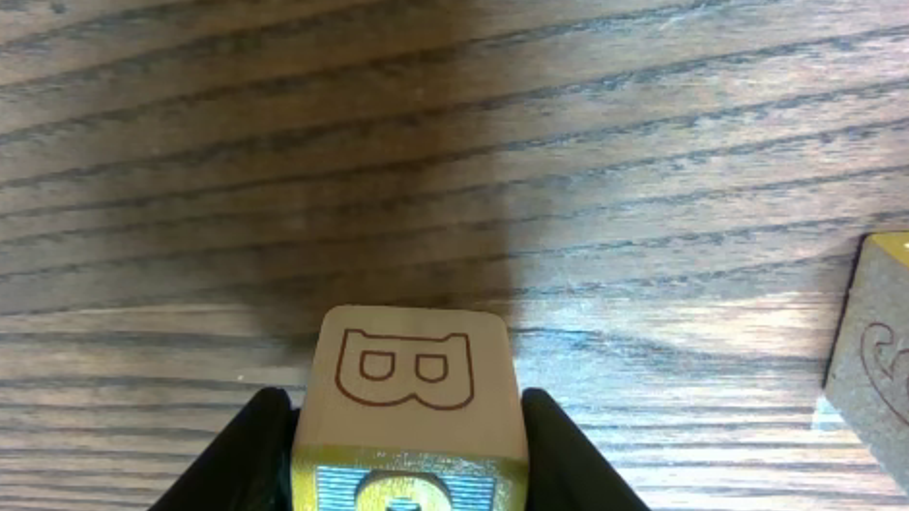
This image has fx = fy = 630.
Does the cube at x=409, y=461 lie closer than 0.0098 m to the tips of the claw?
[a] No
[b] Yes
a
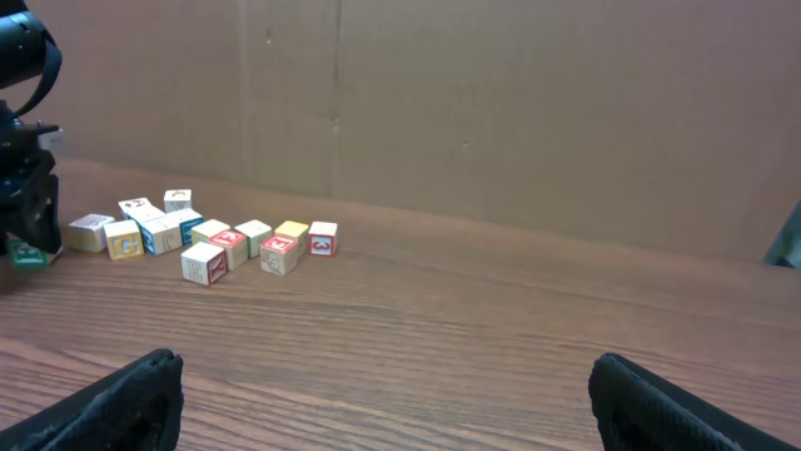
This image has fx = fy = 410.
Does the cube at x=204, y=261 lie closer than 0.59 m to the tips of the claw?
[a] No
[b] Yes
b
